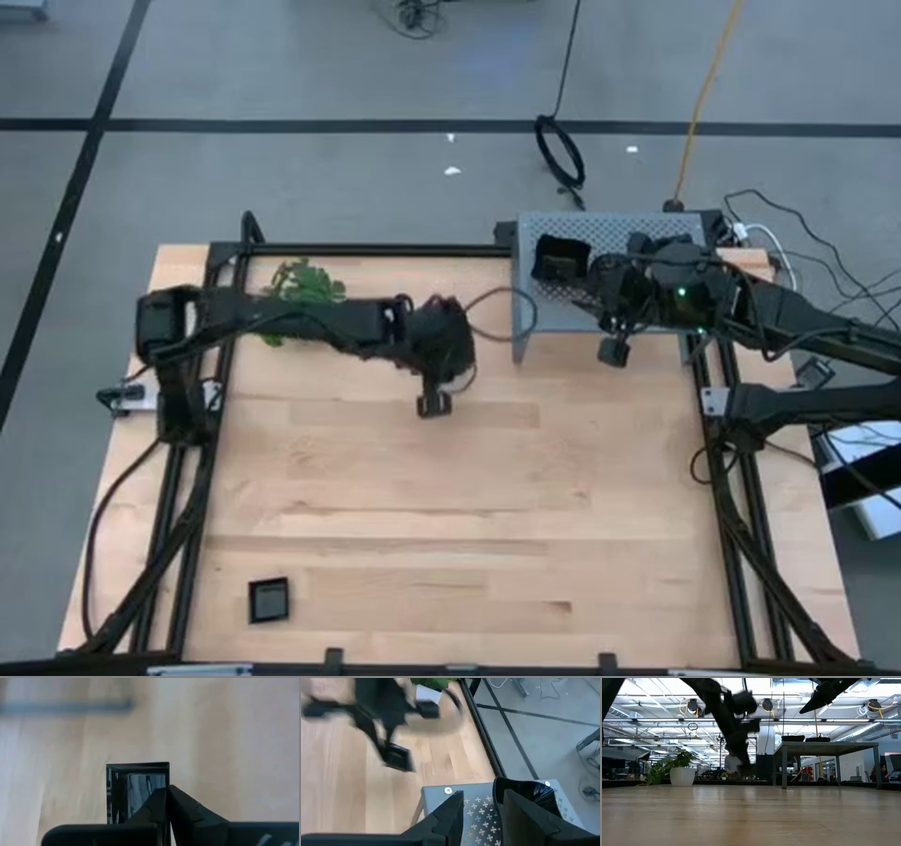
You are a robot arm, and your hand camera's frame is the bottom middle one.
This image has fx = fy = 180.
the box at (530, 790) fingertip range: 5.6 inches.
